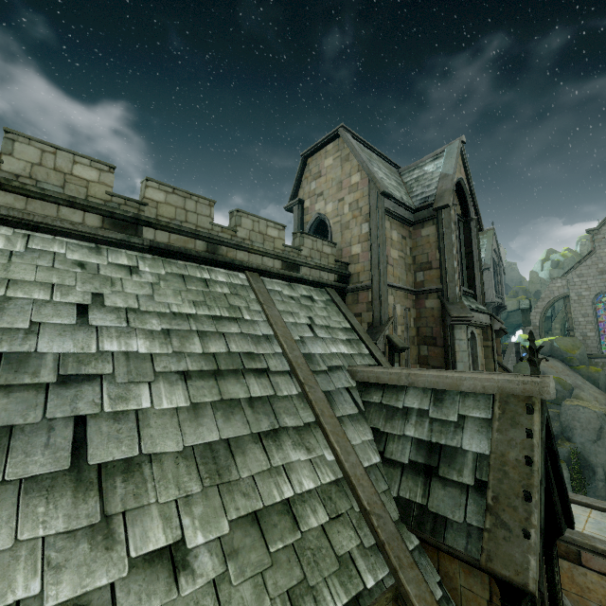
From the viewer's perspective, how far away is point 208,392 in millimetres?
6465

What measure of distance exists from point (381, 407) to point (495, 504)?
10.7ft

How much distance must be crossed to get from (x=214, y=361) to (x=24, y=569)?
13.9 ft

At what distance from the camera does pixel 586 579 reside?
9.50m

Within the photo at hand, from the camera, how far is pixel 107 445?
15.7 feet

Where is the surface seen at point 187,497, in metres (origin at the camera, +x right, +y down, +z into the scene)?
(-1.83, 3.09, 4.81)

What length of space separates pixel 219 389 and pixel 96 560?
3.24m

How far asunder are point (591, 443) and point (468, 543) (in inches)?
1008

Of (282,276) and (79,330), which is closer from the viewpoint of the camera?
(79,330)

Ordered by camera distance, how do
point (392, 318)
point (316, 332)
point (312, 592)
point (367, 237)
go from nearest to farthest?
point (312, 592), point (316, 332), point (392, 318), point (367, 237)

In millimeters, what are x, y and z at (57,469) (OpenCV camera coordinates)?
(-3453, 2335, 4258)

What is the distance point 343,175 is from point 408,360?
9805 millimetres

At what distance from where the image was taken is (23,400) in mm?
4648

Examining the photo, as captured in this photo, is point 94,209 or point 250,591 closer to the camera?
point 250,591

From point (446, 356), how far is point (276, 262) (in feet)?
27.8

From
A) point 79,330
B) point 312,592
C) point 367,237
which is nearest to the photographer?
point 312,592

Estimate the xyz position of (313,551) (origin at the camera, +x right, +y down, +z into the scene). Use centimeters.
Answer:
(19, 426, 519)

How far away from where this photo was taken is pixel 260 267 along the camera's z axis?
36.9ft

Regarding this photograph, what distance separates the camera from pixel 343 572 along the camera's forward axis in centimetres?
519

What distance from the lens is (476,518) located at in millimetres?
5727

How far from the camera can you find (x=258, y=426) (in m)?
6.48

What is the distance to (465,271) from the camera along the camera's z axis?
52.6 feet

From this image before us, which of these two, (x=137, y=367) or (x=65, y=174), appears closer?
(x=137, y=367)
